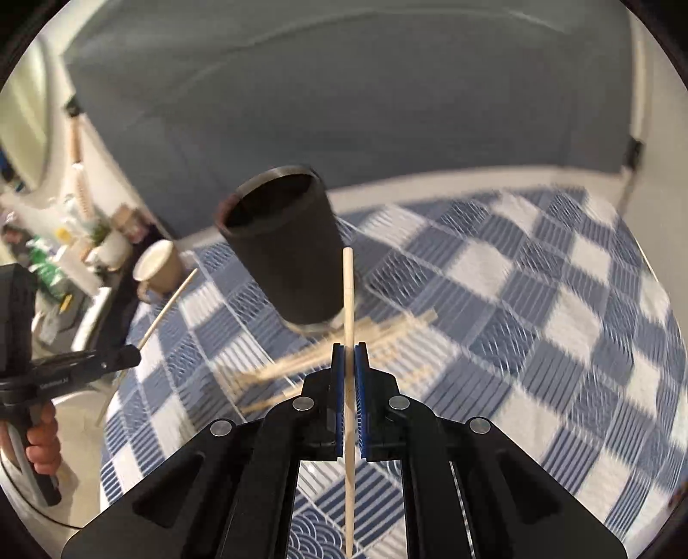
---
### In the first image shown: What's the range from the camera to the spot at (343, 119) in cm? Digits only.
36.2

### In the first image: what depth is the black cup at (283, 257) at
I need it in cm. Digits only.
21.9

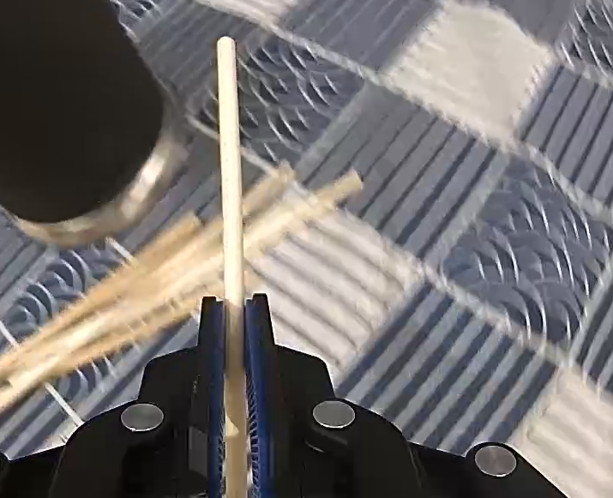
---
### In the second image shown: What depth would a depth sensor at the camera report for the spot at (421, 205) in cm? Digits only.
23.4

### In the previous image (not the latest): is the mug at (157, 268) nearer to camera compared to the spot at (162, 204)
Yes.

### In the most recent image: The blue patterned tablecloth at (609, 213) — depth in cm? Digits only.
21.9

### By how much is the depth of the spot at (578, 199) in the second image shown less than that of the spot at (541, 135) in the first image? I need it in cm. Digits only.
10.8

